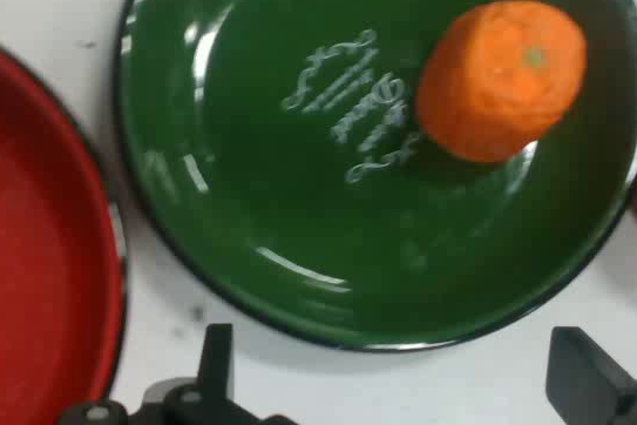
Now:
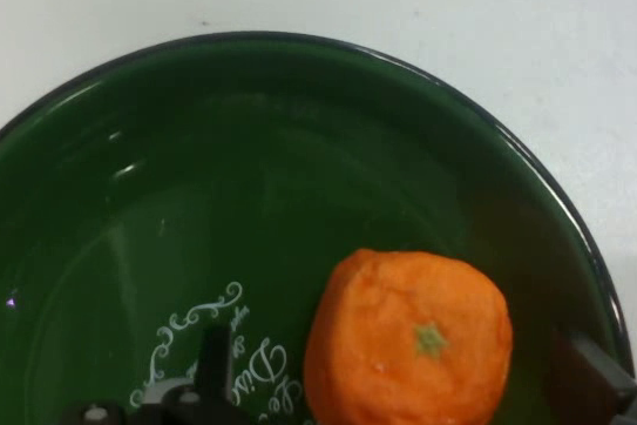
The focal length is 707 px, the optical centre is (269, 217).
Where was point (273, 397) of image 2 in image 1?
[388, 114]
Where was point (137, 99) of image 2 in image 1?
out of view
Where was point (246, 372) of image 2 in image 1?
[370, 95]
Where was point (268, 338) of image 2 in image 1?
[390, 73]
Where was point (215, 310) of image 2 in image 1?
[352, 48]
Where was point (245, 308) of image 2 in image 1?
[375, 49]
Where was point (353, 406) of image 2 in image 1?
[476, 94]
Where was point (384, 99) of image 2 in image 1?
out of view
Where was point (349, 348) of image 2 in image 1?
[479, 55]
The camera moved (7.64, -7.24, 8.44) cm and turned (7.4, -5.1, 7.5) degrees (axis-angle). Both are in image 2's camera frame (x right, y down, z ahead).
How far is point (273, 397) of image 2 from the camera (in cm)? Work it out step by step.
Match in image 1: (388, 114)
Lens distortion: small
With the camera's turn undone = (388, 114) rotated by (-7.4, 5.1, -7.5) degrees = (443, 186)
Disparity in y = 186 - 397 = -211 px
Pixels from centre = 186 - 217 = -31 px
Depth = (focal length × move down - pixels from centre × move ahead) / disparity = (707 × (-7.24) - (-31) × 8.44) / (-211) = (-5118.68 - (-261.64)) / (-211) = -4857.04 / (-211) = 23.0 cm
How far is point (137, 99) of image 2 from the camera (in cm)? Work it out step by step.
Match in image 1: out of view, so can't triangulate
Depth by eye ≈ 24.3 cm
